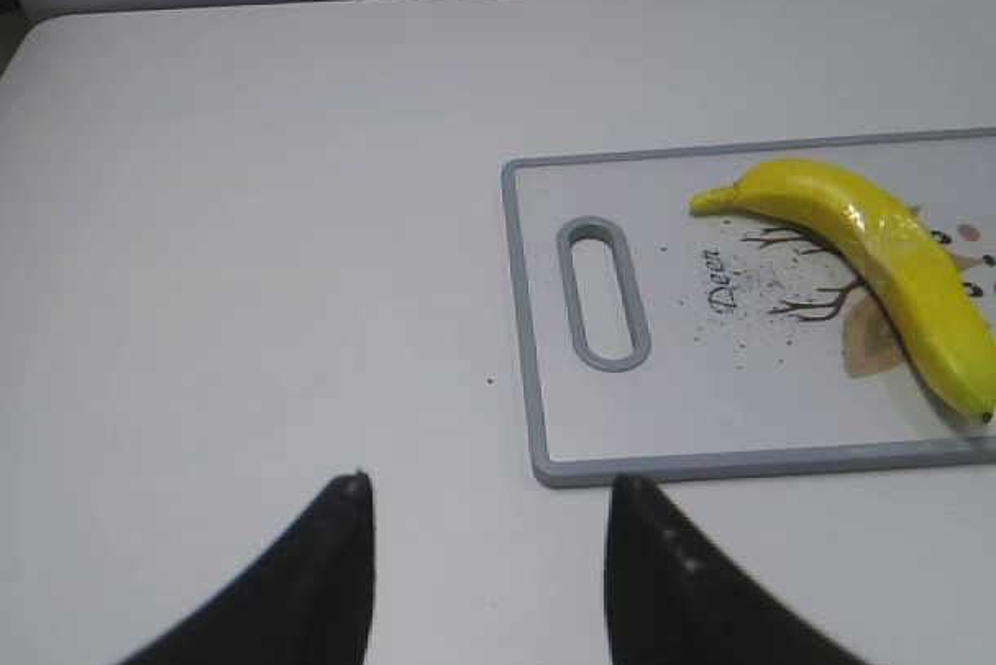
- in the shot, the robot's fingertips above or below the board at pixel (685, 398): below
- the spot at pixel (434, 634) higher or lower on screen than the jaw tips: lower
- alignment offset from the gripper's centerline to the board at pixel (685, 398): right by 10 centimetres, then down by 10 centimetres
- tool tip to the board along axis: 26 centimetres
